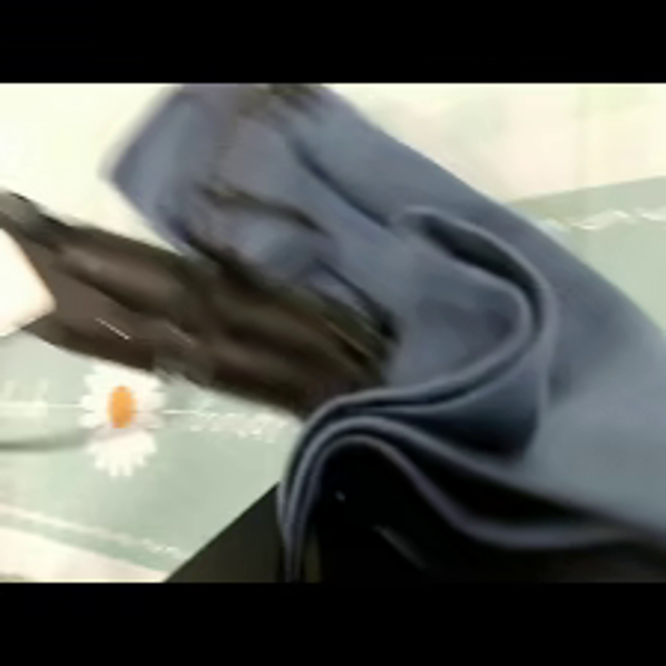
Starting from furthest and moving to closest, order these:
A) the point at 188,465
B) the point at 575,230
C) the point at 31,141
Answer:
the point at 31,141, the point at 188,465, the point at 575,230

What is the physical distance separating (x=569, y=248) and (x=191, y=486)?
0.333 m

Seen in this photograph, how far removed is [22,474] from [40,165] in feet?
1.106

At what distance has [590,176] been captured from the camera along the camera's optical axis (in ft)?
1.211

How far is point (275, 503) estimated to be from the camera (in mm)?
174

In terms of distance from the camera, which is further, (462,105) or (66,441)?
(66,441)

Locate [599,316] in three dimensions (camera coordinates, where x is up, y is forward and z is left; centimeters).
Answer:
(2.7, 34.8, -15.8)

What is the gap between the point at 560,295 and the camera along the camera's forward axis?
35.7 cm

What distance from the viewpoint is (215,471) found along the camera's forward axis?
536 mm

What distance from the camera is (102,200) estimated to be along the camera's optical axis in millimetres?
661

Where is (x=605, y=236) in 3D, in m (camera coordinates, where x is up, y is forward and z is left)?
(0.071, 0.361, -0.167)

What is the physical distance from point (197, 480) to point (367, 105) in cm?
30.9

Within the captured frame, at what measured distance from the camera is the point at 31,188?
2.484 feet

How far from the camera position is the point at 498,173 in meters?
0.402

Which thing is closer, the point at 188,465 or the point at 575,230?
the point at 575,230

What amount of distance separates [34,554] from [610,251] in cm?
59.2

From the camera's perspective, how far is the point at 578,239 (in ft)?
1.213

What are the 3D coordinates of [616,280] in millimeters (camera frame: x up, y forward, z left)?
(46, 355, -170)

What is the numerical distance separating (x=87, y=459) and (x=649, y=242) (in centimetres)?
50.3

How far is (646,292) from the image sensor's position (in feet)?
1.133

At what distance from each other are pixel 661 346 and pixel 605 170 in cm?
10.0

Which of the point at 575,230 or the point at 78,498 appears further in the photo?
the point at 78,498

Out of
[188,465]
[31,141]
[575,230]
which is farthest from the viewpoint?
[31,141]
